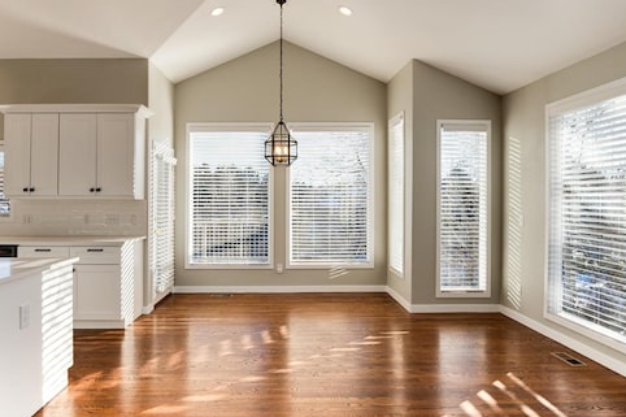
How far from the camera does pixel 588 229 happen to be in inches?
167

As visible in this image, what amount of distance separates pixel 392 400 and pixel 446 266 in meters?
2.83

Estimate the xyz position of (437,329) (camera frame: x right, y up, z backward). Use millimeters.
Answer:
(1309, -1288, -4890)

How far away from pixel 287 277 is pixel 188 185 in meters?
2.01

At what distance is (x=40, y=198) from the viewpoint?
15.7ft

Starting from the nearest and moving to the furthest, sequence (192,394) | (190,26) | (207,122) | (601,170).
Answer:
(192,394), (601,170), (190,26), (207,122)

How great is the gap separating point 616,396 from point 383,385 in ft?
5.22

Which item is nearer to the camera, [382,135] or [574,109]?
[574,109]

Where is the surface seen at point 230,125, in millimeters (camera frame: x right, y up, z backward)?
(-1229, 1229, -6558)

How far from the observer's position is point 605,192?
13.2 ft

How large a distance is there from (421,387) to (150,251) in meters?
3.46

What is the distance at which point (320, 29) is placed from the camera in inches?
229

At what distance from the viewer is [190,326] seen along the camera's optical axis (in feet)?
15.7

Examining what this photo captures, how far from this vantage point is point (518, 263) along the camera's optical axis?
17.5ft

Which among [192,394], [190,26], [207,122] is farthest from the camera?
[207,122]

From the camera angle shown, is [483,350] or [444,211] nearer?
[483,350]

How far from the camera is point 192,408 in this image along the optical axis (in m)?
2.89

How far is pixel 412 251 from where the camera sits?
5.56m

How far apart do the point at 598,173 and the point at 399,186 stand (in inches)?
93.9

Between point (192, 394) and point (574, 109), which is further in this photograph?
point (574, 109)

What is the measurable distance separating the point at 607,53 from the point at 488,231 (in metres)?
2.36

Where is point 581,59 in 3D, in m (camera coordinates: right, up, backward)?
(2.43, 1.36, -4.28)

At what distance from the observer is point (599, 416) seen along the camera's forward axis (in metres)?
2.98
